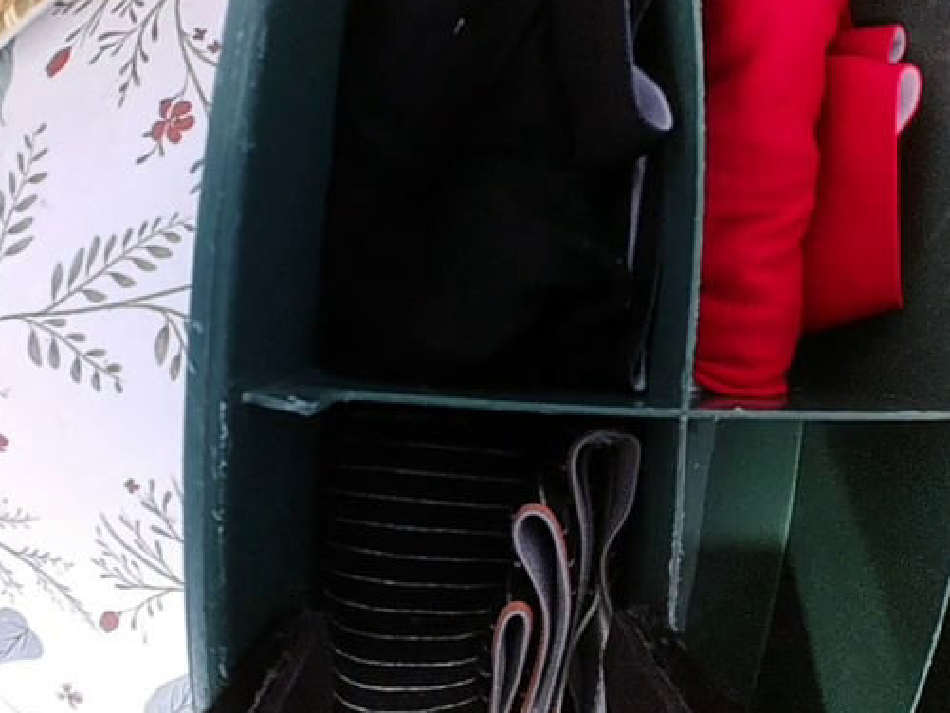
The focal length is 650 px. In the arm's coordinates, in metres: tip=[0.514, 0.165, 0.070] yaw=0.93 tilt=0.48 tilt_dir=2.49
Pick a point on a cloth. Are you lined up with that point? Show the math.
Cloth: pixel (501, 114)
Going straight down, the gripper lands at: (467, 613)
Error right in the image ≈ 0.008 m
Error up in the image ≈ 0.083 m
Image right, in the arm's axes = (cos(yaw), sin(yaw)) = (cos(0.93), sin(0.93)) = (0.598, 0.802)
Image up, in the arm's axes = (-sin(yaw), cos(yaw)) = (-0.802, 0.598)
Move = error right × image right + error up × image up = 0.008 × (0.598, 0.802) + 0.083 × (-0.802, 0.598) = (-0.062, 0.056) m
New position = tip + move = (0.514, 0.165) + (-0.062, 0.056) = (0.452, 0.221) m
Distance to move = √((-0.062)² + 0.056²) = 0.084 m
Lined up (within 0.02 m)? 0.084 ≥ 0.02, so no
